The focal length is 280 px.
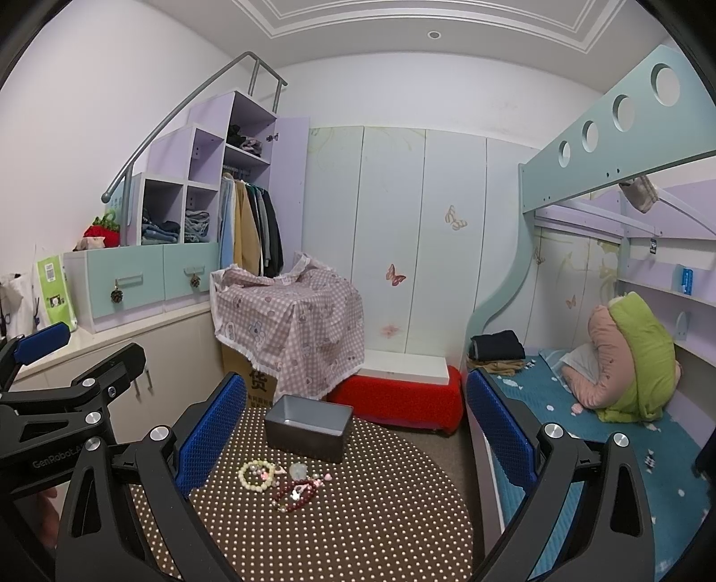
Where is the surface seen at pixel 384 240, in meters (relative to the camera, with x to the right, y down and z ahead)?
(0.200, -0.363, 1.695)

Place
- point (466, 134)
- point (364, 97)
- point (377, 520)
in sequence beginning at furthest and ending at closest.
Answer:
point (364, 97), point (466, 134), point (377, 520)

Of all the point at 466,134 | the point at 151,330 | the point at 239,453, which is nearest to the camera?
the point at 239,453

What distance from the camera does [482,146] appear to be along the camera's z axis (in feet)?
4.689

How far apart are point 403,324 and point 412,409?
0.553 meters

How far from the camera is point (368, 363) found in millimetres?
1605

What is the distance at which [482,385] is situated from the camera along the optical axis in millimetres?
97

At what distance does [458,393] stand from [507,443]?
150.0 cm

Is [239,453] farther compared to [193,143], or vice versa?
[193,143]

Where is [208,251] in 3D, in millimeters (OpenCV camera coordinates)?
(-721, -236, 1239)

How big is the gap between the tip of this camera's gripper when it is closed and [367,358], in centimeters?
158.1

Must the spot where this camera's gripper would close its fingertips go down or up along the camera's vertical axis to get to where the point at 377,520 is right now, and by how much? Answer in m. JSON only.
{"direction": "down", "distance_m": 0.276}

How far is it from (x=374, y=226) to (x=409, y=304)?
21.09 inches

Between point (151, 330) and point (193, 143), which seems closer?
point (151, 330)

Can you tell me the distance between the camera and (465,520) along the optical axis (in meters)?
0.280

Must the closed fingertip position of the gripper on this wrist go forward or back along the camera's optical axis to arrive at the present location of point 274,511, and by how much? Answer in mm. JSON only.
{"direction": "forward", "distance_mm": 170}

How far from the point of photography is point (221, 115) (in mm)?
1187

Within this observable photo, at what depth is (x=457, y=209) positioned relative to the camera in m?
1.551

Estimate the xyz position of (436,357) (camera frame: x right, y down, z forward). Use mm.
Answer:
(543, 386, 1717)

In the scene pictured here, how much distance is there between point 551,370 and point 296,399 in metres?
1.563

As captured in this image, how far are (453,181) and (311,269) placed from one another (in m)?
1.055

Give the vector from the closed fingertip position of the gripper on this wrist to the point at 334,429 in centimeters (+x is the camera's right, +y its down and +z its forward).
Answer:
(-3.1, 18.1, 29.4)

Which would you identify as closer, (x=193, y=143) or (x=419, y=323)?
(x=193, y=143)

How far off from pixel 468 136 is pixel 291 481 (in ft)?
6.258

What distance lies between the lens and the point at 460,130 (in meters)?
1.451

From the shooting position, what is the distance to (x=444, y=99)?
1430mm

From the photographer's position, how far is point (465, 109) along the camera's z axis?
1.411m
